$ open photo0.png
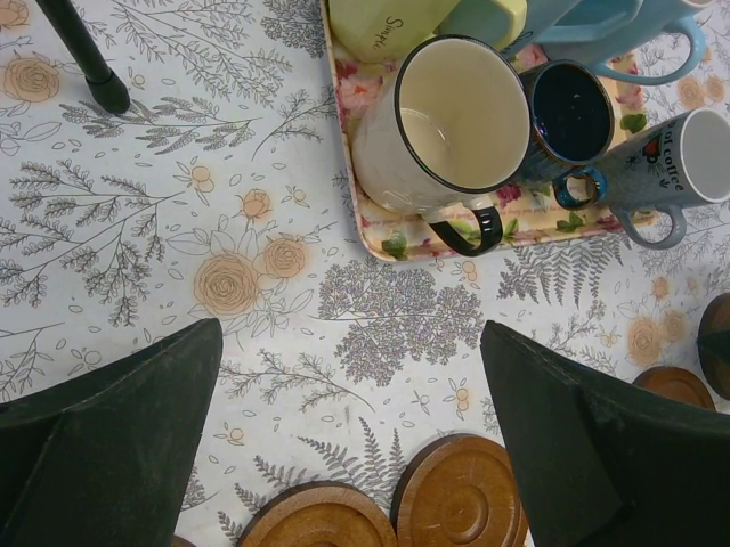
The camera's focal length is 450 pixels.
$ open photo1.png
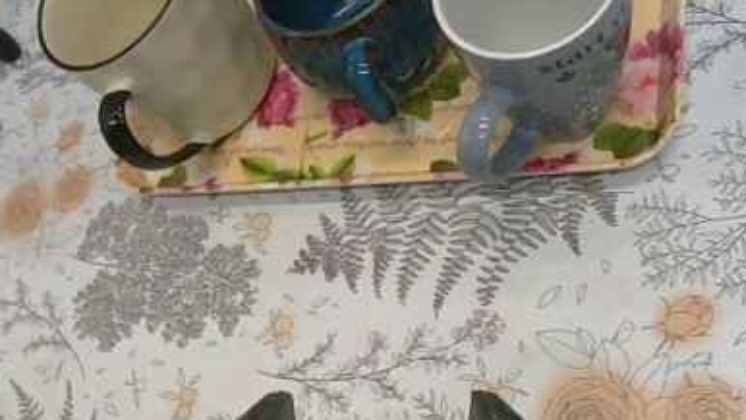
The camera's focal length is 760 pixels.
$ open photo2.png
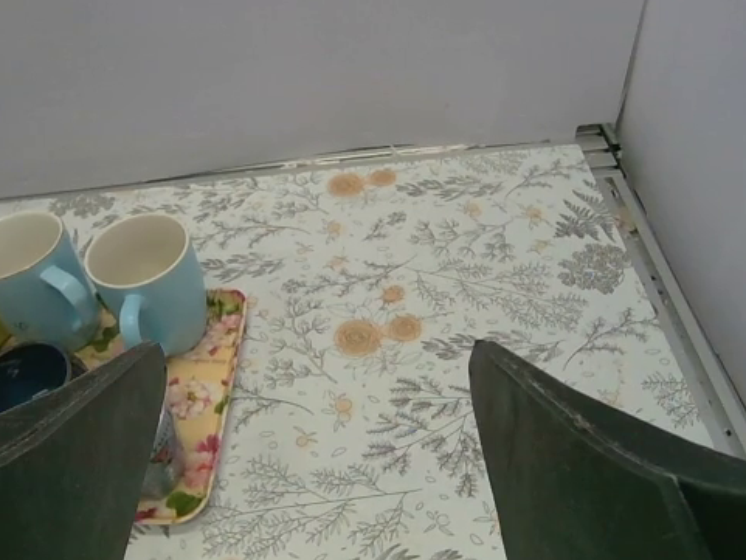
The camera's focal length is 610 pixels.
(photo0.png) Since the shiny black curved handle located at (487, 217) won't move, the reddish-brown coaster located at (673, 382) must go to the left in the image to meet it.
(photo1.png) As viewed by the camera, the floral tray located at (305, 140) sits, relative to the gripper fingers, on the left.
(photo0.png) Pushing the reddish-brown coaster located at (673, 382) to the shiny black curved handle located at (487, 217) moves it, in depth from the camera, closer
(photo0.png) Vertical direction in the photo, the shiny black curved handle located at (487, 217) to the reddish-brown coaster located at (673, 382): down.
